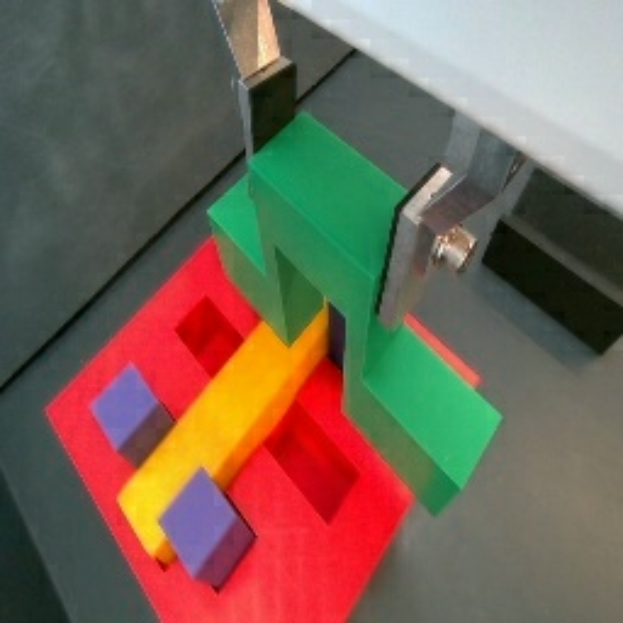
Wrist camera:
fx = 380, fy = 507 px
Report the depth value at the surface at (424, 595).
27.0 cm.
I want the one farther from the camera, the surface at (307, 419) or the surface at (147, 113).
The surface at (147, 113).
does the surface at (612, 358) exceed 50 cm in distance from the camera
No.
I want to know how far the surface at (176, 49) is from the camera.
40.6 cm.
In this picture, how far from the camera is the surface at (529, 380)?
33.0 cm.
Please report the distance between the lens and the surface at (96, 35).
36.6 cm.
